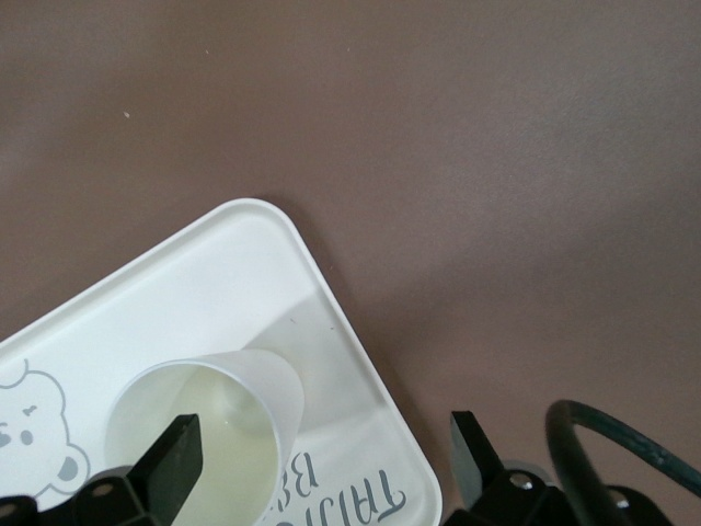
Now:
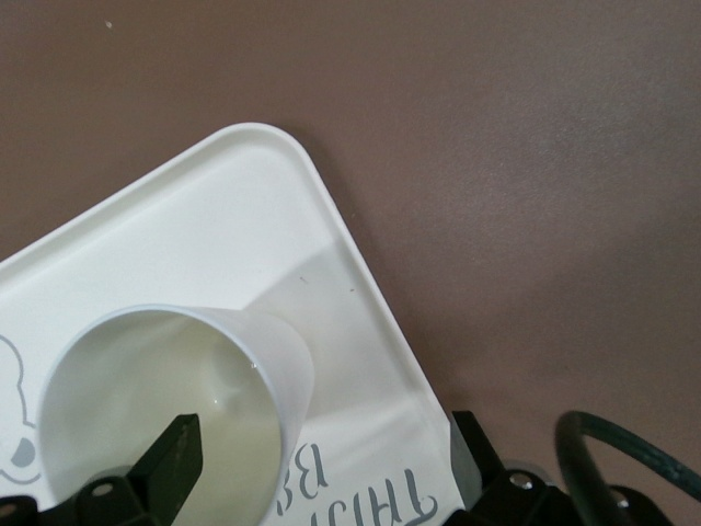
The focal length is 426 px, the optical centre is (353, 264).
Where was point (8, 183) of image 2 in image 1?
[46, 248]
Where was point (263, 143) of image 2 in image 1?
[256, 212]
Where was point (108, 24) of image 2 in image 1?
[127, 115]
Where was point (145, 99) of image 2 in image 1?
[157, 177]
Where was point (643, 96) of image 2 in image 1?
[553, 169]
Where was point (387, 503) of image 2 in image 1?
[365, 498]
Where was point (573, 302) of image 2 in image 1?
[505, 332]
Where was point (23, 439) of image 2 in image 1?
[67, 458]
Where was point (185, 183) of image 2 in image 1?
[194, 246]
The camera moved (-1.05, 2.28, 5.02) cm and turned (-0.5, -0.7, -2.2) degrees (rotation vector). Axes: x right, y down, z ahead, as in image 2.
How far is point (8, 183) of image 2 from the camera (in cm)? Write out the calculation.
In image 1: (46, 248)
Lens distortion: small
With the camera's turn undone = (46, 248) rotated by (0.5, 0.7, 2.2) degrees = (55, 233)
Shift in y = 233 - 183 = 50 px
Pixels from centre = 233 - 264 = -31 px
Depth = (focal length * move down - pixels from centre * move ahead) / shift = (426 * 2.28 - (-31) * 5.02) / 50 = (971.28 - (-155.62)) / 50 = 1126.9 / 50 = 22.5 cm
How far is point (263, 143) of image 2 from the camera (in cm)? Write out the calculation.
In image 1: (256, 212)
Lens distortion: small
With the camera's turn undone = (256, 212) rotated by (0.5, 0.7, 2.2) degrees = (263, 205)
Shift in y = 205 - 143 = 62 px
Pixels from centre = 205 - 264 = -59 px
Depth = (focal length * move down - pixels from centre * move ahead) / shift = (426 * 2.28 - (-59) * 5.02) / 62 = (971.28 - (-296.18)) / 62 = 1267.46 / 62 = 20.4 cm
